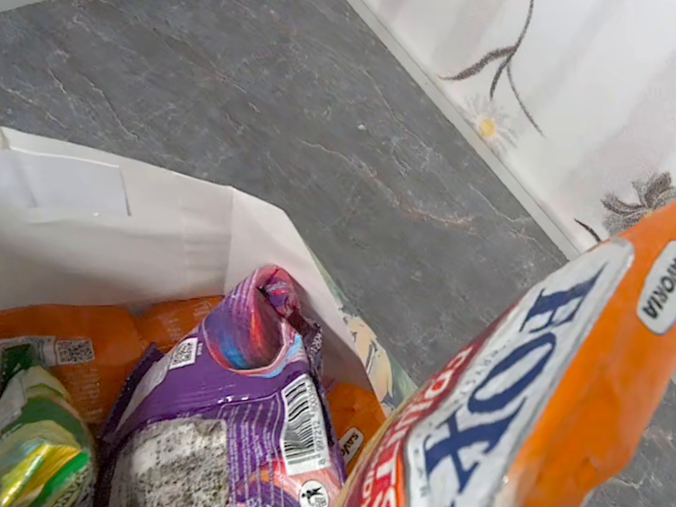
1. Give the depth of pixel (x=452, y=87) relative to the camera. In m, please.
around 0.647 m
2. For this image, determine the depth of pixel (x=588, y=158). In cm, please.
around 55.4 cm
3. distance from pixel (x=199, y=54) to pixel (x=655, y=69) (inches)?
around 16.1 in
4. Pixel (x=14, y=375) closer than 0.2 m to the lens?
no
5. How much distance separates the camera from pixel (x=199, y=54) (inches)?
around 23.7 in
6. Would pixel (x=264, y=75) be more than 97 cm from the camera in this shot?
no
